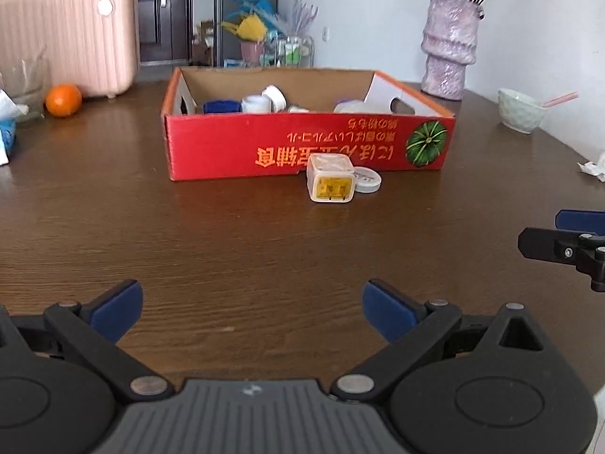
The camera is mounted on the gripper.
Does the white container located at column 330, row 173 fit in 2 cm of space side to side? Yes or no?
No
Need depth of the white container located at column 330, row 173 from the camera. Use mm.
312 mm
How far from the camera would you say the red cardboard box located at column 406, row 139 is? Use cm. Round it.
36 cm
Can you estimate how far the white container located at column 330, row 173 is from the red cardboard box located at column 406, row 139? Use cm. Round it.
12 cm
